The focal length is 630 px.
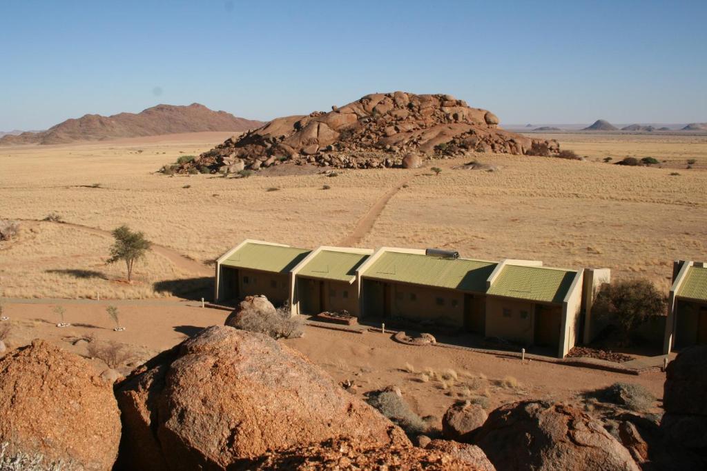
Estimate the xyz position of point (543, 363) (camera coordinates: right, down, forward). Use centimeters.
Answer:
(637, 432, 2119)

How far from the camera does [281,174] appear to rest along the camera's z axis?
79938 mm

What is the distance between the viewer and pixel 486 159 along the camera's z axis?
79062 millimetres

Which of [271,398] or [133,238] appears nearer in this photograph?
[271,398]

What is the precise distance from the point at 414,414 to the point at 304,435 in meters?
8.50

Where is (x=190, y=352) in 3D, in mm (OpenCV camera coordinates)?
(-2109, 1516, 8141)

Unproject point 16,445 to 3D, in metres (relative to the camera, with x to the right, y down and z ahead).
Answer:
(-3.79, 2.36, 7.07)

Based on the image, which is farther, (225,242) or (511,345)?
(225,242)

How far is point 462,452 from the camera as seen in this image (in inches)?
287

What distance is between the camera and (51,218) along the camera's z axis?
5225 cm

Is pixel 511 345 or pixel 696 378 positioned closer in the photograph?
pixel 696 378

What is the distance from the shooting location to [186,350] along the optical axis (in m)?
8.25

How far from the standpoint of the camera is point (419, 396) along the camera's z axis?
18.1 meters

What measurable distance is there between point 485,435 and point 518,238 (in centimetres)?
3352

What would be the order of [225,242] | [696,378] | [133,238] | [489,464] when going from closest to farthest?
[489,464]
[696,378]
[133,238]
[225,242]

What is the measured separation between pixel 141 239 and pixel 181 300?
283 inches

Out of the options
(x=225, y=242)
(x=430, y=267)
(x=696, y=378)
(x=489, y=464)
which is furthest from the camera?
(x=225, y=242)

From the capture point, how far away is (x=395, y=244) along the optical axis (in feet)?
138

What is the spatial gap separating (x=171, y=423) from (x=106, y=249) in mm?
35982

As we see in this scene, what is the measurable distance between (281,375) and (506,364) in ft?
48.6

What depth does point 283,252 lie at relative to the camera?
2977 centimetres

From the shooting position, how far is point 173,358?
850 cm

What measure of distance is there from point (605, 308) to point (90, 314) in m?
20.8
